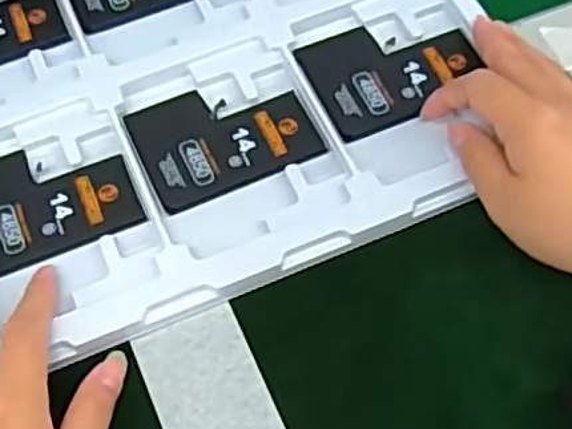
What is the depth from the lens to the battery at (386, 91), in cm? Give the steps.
Opposite edges: (318, 99), (468, 40)
Actual span across the view ~ 9.0 cm
Span in pixels = sqrt((468 - 318)**2 + (99 - 40)**2) = 161 px
Focal length ~ 770 px
Distance from the camera = focal length * actual span / span in pixels = 770 * 9.0 / 161 = 43.0 cm
